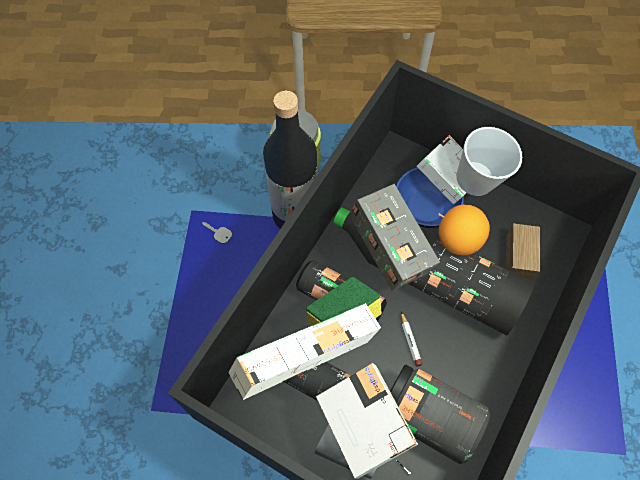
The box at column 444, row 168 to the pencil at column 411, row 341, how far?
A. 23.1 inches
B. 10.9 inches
B

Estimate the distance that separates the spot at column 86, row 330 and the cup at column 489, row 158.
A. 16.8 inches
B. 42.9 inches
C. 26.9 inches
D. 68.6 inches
C

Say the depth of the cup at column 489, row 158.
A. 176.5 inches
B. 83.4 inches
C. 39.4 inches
C

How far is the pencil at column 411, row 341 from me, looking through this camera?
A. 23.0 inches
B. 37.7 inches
B

